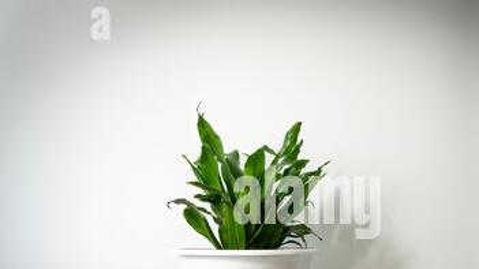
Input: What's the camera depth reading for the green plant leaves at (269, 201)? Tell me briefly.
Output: Approximately 6.0 feet.
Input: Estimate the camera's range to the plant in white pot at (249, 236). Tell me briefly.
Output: Looks like 6.0 feet.
